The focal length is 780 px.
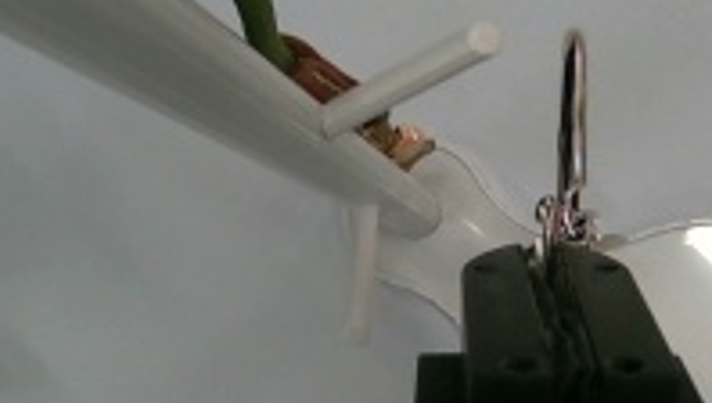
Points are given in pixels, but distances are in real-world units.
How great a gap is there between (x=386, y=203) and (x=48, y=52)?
140 mm

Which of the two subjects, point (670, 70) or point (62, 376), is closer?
point (670, 70)

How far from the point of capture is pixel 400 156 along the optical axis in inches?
10.88

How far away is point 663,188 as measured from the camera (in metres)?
0.29

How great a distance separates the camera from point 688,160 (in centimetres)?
28.6

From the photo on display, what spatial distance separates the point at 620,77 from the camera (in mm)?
300

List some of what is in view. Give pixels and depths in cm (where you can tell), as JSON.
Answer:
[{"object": "ring", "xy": [573, 106]}, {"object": "peg", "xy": [411, 80], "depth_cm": 16.2}]

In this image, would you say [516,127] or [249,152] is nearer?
[249,152]

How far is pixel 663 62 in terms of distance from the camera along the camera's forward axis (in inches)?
11.63

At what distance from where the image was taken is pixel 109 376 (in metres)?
0.35

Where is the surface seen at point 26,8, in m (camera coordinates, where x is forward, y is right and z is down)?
(0.109, -0.041, -0.024)

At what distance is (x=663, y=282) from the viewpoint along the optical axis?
274mm

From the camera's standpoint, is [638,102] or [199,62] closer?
[199,62]

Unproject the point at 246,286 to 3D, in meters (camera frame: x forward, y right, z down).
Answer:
(0.337, -0.044, 0.036)

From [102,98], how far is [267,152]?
8.50 inches

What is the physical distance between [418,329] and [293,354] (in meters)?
0.05

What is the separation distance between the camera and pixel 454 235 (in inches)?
11.78

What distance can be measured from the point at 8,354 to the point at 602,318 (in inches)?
13.34
